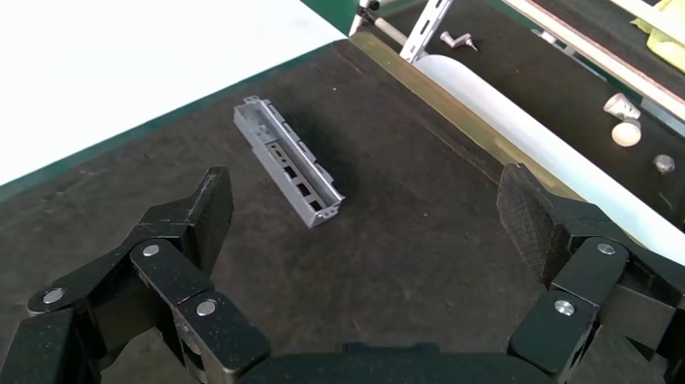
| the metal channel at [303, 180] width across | 0.040 m |
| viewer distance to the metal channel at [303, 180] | 0.353 m |
